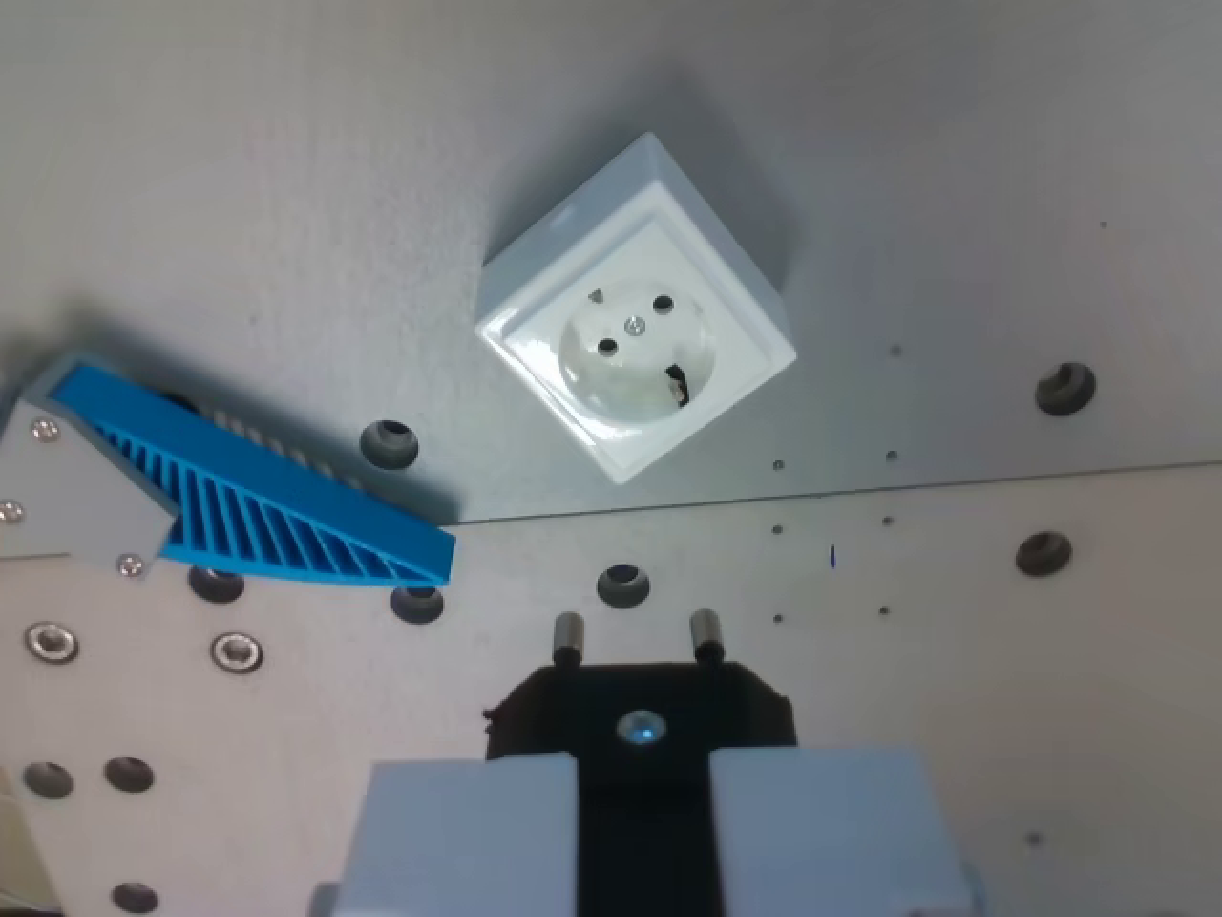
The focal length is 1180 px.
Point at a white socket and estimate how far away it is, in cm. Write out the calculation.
Location: (625, 306)
Endpoints: (551, 214), (710, 419)
Apparent size = sqrt((710 - 551)**2 + (419 - 214)**2) = 259 px
Real size ~ 6.9 cm
Distance from the camera = focal length * real size / apparent size = 1180 * 6.9 / 259 = 31.4 cm
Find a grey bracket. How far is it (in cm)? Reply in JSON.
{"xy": [73, 497], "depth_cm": 32.7}
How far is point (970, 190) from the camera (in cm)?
32.5
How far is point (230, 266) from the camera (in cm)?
33.5
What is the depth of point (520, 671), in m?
0.41
